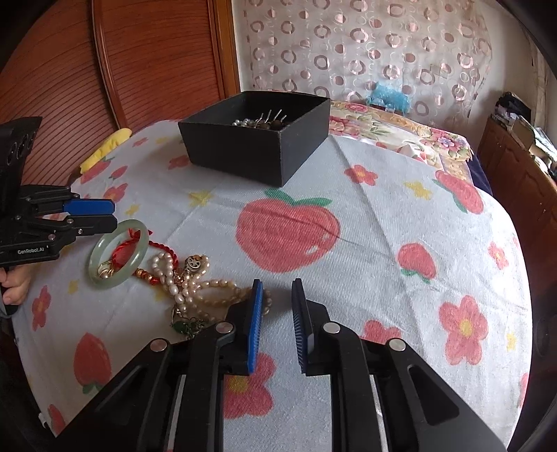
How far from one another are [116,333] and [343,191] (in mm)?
223

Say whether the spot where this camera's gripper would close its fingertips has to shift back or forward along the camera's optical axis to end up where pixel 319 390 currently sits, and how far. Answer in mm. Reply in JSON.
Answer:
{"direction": "back", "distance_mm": 39}

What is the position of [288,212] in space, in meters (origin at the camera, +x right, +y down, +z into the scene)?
(0.009, -0.018, 0.172)

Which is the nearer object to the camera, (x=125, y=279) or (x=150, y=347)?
(x=150, y=347)

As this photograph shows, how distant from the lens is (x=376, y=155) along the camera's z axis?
0.747ft

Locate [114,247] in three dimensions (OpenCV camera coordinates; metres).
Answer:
(-0.154, 0.012, 0.160)

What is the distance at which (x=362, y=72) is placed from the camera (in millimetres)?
1363

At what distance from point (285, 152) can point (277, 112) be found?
0.127m

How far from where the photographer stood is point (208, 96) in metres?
1.029

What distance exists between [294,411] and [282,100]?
1.019 ft

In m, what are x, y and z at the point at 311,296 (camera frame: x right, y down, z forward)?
(0.021, 0.038, 0.127)

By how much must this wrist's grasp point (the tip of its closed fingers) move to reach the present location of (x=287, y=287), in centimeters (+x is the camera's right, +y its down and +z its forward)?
(0.5, -0.3, 0.3)

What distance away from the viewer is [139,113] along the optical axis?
0.692 meters

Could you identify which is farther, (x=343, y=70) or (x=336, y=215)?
(x=343, y=70)

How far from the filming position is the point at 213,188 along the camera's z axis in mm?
200

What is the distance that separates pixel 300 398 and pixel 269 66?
2.350 meters

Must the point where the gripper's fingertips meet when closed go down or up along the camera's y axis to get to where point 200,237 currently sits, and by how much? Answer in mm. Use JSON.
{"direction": "up", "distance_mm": 34}

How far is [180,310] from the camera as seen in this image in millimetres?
121

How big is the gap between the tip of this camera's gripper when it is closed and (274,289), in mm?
4

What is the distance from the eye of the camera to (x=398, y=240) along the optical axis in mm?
149

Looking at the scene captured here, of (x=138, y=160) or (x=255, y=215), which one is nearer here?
(x=255, y=215)

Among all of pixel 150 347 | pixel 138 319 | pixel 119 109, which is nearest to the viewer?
pixel 150 347

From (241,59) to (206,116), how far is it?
2229mm

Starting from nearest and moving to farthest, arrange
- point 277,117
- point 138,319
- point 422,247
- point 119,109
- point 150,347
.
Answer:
point 150,347
point 138,319
point 422,247
point 277,117
point 119,109

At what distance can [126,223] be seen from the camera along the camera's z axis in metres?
0.166

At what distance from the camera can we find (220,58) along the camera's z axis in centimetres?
94.1

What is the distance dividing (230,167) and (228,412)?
205 mm
